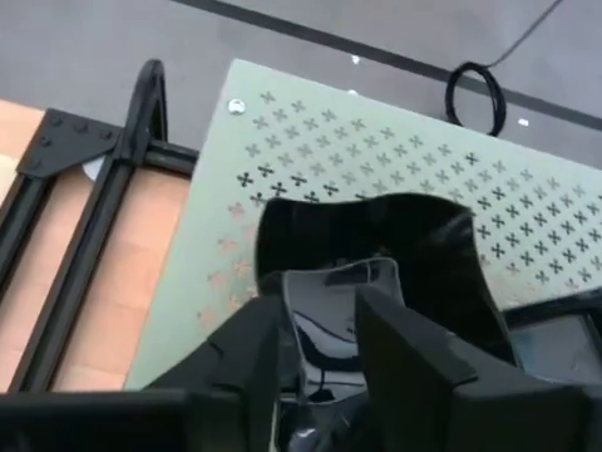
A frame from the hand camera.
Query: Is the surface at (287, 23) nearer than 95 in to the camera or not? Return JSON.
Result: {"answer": true}
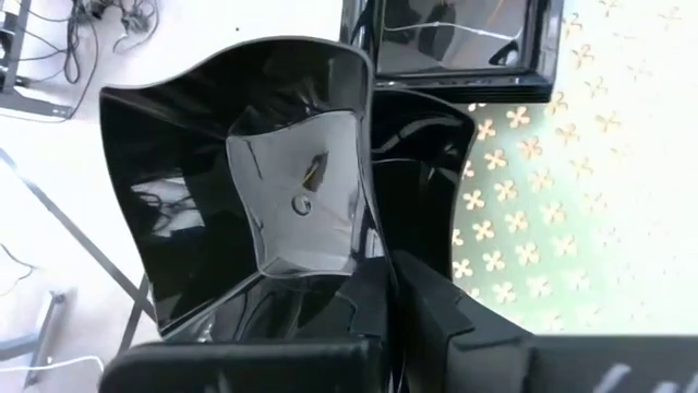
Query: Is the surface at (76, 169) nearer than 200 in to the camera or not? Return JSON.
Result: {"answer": true}
